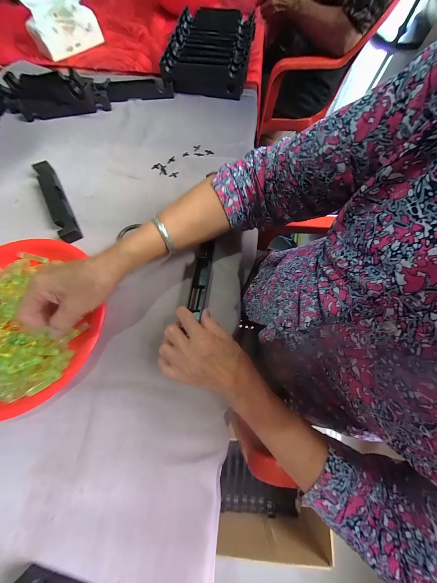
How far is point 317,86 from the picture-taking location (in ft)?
2.330

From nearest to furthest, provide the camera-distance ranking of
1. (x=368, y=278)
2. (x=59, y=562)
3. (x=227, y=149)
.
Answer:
1. (x=368, y=278)
2. (x=59, y=562)
3. (x=227, y=149)

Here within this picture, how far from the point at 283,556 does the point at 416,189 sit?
77.7 cm

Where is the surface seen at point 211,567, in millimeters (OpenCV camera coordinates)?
(-8, 308, 223)

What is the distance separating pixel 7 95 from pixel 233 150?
0.537 metres

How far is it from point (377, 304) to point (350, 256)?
0.208ft

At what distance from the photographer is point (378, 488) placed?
0.213 m

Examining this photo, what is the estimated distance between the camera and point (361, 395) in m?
0.199

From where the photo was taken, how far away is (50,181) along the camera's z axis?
37.5 centimetres

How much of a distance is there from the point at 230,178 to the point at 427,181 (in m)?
0.186

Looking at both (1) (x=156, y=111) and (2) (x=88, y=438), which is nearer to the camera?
(2) (x=88, y=438)

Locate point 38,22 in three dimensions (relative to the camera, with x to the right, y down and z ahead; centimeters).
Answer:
(-45.1, -67.6, 50.2)

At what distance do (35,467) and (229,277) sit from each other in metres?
0.354

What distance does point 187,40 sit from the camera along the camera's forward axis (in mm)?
491

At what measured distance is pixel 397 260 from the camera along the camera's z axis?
0.172m

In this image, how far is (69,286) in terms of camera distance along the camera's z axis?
21.9 cm

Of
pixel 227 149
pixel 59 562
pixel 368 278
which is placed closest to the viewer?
pixel 368 278

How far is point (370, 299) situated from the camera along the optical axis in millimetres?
196

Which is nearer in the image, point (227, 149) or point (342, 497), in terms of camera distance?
point (342, 497)

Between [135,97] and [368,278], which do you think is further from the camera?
[135,97]

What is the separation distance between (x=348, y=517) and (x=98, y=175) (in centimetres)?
64.7

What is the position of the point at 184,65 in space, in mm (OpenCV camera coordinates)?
(-78, -511, 453)

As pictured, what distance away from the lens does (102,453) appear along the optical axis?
250 mm
